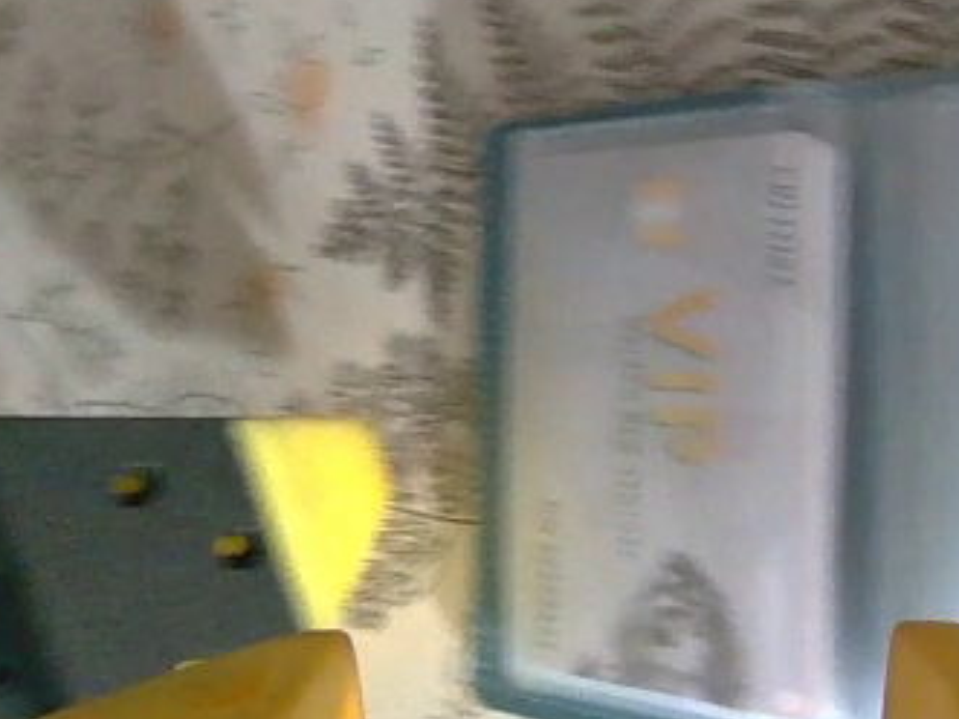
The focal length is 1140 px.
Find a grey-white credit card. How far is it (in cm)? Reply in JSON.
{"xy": [676, 300], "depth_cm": 18.0}
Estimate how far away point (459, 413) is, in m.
0.213
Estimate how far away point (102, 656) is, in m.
0.147
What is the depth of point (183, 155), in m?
0.266
